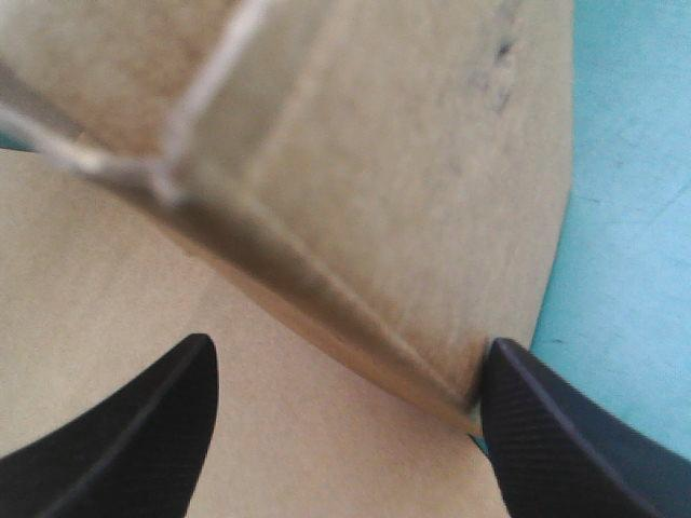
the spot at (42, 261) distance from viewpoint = 30.2 centimetres
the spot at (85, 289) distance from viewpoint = 28.4 centimetres
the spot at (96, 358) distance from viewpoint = 26.7 centimetres
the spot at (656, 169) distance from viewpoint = 20.0 centimetres
